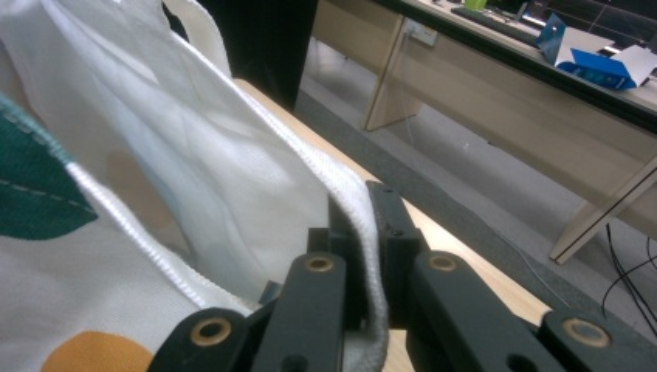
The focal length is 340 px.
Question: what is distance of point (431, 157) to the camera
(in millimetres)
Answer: Around 2069 millimetres.

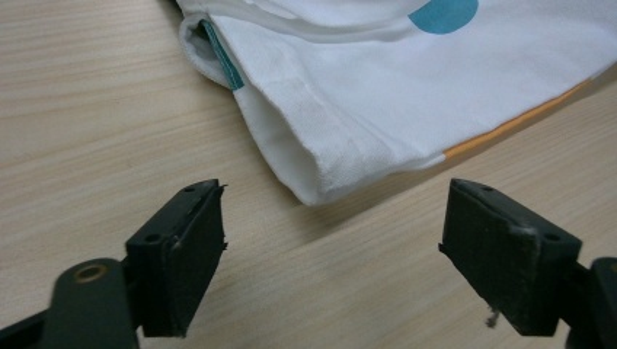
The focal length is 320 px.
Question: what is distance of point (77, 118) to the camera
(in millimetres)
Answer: Around 190 millimetres.

